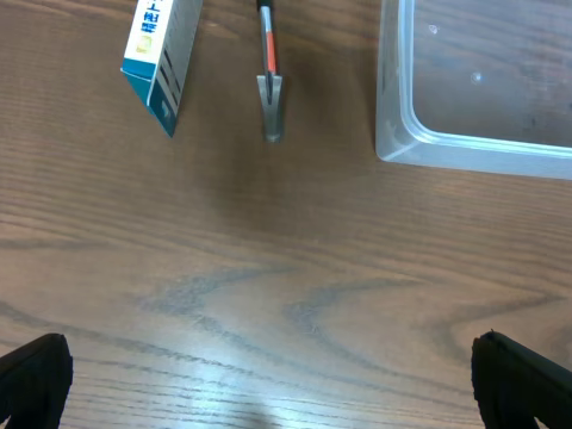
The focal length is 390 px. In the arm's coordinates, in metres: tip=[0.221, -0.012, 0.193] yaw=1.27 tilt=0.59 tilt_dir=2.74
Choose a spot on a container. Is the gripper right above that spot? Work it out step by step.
Container: pixel (520, 79)
Where the gripper would land: (262, 293)
Offset right in the picture ≈ 0.217 m
Offset up in the picture ≈ 0.182 m
Picture right, in the arm's axes = (cos(yaw), sin(yaw)) = (cos(1.27), sin(1.27)) = (0.296, 0.955)
Picture up, in the arm's axes = (-sin(yaw), cos(yaw)) = (-0.955, 0.296)
Move = offset right × picture right + offset up × picture up = 0.217 × (0.296, 0.955) + 0.182 × (-0.955, 0.296) = (-0.110, 0.261) m
New position = tip + move = (0.221, -0.012) + (-0.110, 0.261) = (0.111, 0.249) m
Distance to move = √((-0.110)² + 0.261²) = 0.283 m
Lined up (within 0.02 m)? 0.283 ≥ 0.02, so no
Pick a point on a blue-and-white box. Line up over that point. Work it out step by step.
Blue-and-white box: pixel (165, 24)
Where the gripper would land: (262, 293)
Offset right in the picture ≈ -0.066 m
Offset up in the picture ≈ 0.168 m
Picture right, in the arm's axes = (cos(yaw), sin(yaw)) = (cos(1.27), sin(1.27)) = (0.296, 0.955)
Picture up, in the arm's axes = (-sin(yaw), cos(yaw)) = (-0.955, 0.296)
Move = offset right × picture right + offset up × picture up = -0.066 × (0.296, 0.955) + 0.168 × (-0.955, 0.296) = (-0.180, -0.013) m
New position = tip + move = (0.221, -0.012) + (-0.180, -0.013) = (0.041, -0.025) m
Distance to move = √((-0.180)² + (-0.013)²) = 0.180 m
Lined up before moving (within 0.02 m)? 0.180 ≥ 0.02, so no
